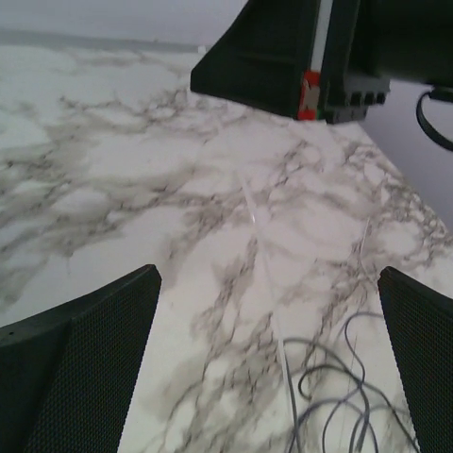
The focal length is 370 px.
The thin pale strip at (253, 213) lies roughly 243 millimeters from the fingertips.
